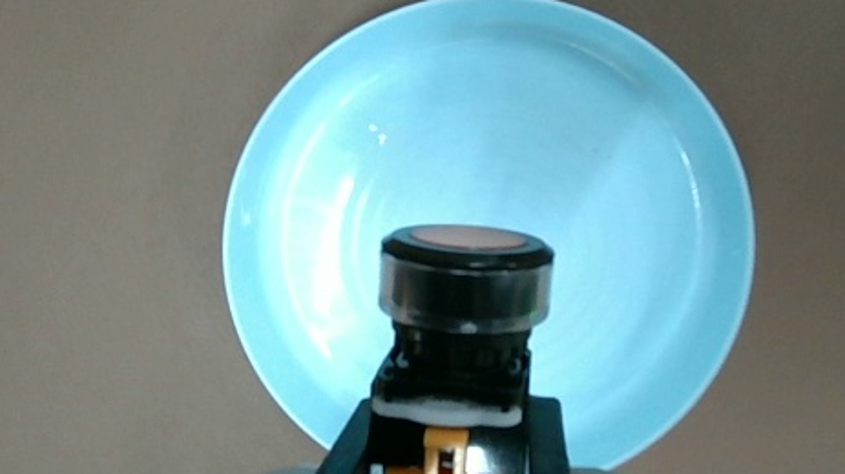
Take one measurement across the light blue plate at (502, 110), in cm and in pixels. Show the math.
True size ≈ 18.3 cm
Edge pixels: (228, 205), (752, 246)
Size in the image = √((752 - 228)² + (246 - 205)²) = 526 px
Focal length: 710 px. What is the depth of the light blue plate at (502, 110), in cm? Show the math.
Distance from the camera = focal length × true size / size in the image = 710 × 18.3 / 526 = 24.7 cm
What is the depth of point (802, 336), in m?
0.280
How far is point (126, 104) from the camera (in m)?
0.243
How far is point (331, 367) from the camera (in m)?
0.261
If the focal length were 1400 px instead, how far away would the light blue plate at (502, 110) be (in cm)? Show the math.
Distance from the camera = focal length × true size / size in the image = 1400 × 18.3 / 526 = 48.7 cm
